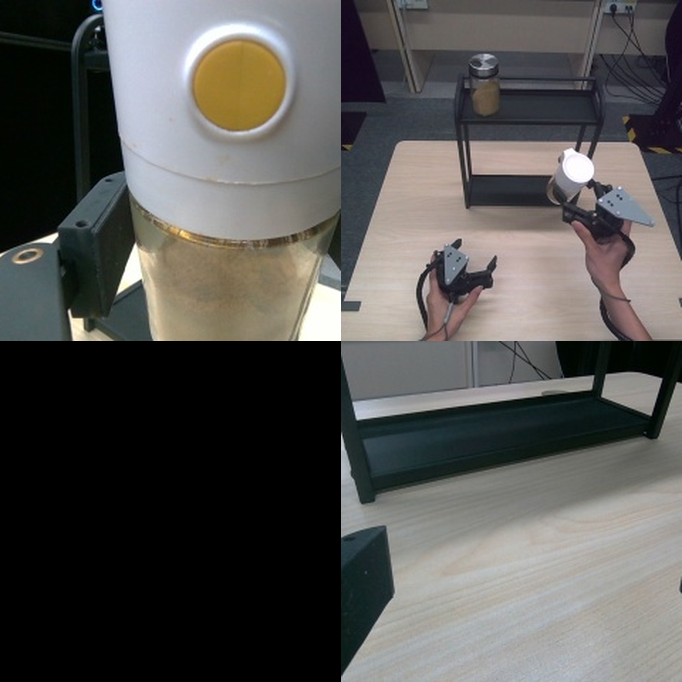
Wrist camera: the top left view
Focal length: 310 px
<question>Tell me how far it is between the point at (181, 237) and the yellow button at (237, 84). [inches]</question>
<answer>1.4 inches</answer>
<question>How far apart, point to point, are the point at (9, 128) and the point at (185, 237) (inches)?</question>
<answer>48.7 inches</answer>
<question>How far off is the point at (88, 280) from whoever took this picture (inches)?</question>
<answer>3.0 inches</answer>
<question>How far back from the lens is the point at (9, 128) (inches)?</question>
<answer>45.3 inches</answer>
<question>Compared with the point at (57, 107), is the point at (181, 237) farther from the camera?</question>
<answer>Nope</answer>
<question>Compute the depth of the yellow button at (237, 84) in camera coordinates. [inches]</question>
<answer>1.9 inches</answer>
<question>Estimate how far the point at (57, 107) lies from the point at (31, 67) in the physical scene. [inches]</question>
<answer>6.7 inches</answer>
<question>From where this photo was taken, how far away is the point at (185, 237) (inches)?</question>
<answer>2.6 inches</answer>
